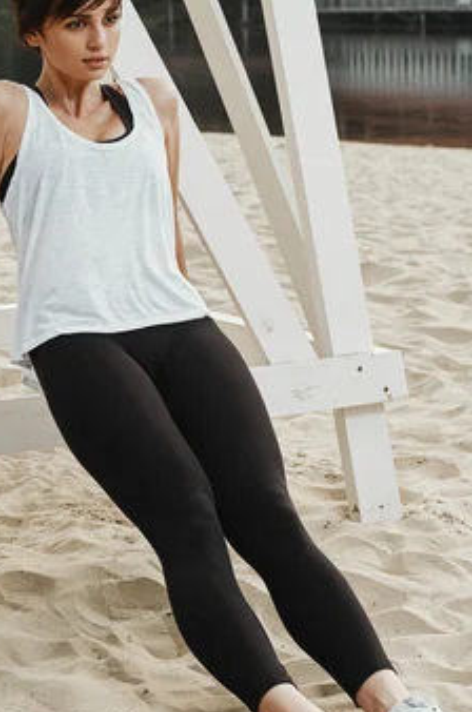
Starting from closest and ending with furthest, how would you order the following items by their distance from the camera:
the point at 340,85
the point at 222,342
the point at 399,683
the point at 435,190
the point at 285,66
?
1. the point at 399,683
2. the point at 222,342
3. the point at 285,66
4. the point at 435,190
5. the point at 340,85

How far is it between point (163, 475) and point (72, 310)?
419 millimetres

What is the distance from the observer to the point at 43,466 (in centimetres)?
433

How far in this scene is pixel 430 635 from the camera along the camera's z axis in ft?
10.3

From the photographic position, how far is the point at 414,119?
22773 millimetres

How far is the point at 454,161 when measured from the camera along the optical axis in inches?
506

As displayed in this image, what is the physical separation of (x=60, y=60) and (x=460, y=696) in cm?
131

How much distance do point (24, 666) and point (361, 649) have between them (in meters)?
0.66

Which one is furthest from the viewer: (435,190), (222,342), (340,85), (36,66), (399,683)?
(36,66)

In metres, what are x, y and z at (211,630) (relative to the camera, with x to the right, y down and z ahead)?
(-0.04, 0.41, 2.61)

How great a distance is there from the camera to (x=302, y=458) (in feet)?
14.4

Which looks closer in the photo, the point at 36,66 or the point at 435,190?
the point at 435,190

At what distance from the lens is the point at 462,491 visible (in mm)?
3996

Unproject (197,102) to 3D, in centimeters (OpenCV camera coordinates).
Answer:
(-59, -384, 2615)

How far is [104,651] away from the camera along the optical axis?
10.0ft

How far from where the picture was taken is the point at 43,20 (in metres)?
3.09

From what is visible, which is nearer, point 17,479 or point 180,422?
point 180,422

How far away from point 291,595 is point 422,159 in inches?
425

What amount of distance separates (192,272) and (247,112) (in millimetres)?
3001

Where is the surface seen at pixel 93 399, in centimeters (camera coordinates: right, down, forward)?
(-24, 7, 291)

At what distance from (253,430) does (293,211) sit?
3.66 ft

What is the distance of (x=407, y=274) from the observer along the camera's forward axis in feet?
22.2

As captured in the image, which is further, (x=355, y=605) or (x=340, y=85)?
(x=340, y=85)
